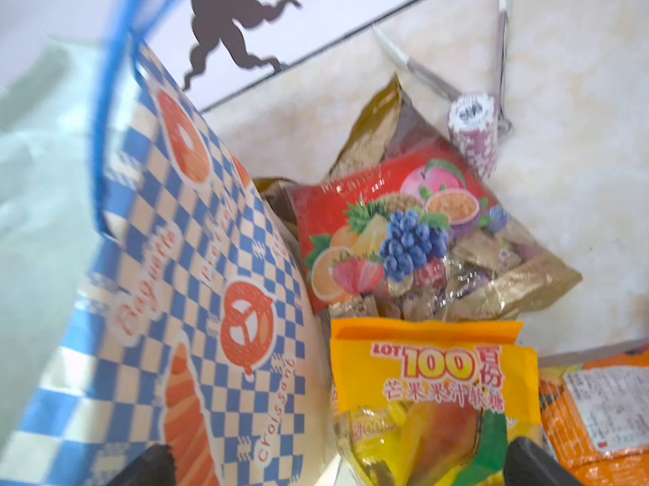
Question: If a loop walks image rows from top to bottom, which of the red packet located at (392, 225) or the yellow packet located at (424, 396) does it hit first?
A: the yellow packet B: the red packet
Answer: B

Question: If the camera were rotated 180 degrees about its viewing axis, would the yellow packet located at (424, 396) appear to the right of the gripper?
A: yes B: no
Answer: B

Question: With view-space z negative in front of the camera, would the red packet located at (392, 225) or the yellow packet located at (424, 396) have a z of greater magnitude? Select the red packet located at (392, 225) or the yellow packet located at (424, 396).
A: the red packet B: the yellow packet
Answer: A

